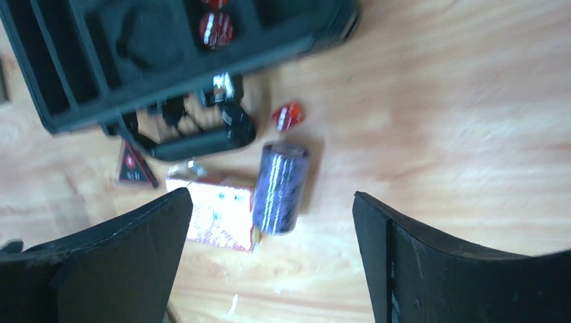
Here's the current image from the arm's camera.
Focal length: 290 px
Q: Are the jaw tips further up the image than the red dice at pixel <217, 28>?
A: No.
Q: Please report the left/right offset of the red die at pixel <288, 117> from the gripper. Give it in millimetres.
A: From here, 10 millimetres right.
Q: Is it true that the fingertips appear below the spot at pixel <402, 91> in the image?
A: Yes.
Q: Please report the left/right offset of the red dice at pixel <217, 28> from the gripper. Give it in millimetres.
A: From here, 40 millimetres left.
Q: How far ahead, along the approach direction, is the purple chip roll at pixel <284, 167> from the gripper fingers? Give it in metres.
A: Around 0.054 metres forward.
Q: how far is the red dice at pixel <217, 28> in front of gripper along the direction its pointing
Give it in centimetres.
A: 11.4 centimetres in the pointing direction.
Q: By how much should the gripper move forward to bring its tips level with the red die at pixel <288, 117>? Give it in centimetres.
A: That'd be 9.1 centimetres.
